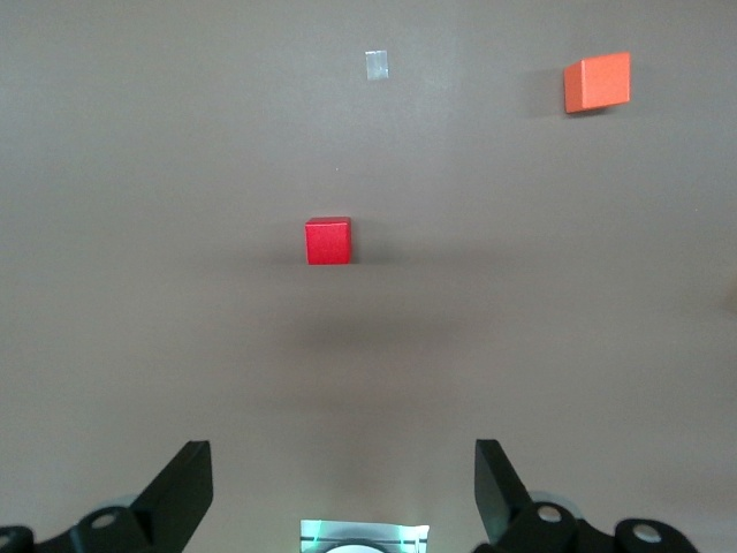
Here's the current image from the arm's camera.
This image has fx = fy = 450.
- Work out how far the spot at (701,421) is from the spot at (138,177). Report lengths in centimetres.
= 81.6
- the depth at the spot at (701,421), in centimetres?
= 61.6
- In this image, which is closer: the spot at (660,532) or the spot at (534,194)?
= spot at (660,532)
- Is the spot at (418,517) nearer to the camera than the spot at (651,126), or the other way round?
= spot at (651,126)
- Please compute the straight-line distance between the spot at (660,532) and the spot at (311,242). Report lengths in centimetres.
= 45.0
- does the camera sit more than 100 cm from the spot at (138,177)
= no
